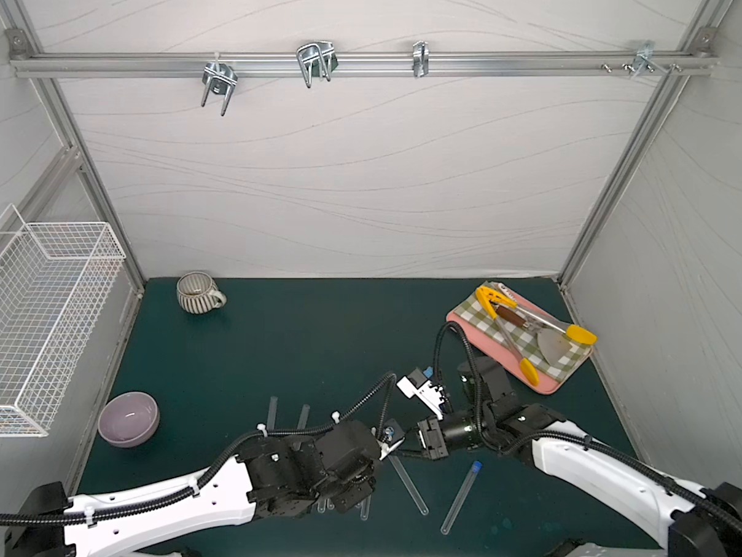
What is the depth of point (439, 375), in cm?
74.3
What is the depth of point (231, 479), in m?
0.491
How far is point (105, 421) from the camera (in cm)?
90.9
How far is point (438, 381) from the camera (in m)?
0.739
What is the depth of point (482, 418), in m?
0.669
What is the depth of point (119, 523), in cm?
42.7
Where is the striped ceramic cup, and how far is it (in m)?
(198, 294), 1.106 m
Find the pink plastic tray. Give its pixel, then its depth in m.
(534, 305), 1.172 m
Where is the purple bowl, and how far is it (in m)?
(131, 419), 0.938 m
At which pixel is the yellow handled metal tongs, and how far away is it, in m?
(492, 300), 1.164 m
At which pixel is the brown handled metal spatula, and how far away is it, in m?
(554, 345), 1.089 m
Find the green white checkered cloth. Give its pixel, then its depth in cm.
(542, 344), 107.6 cm
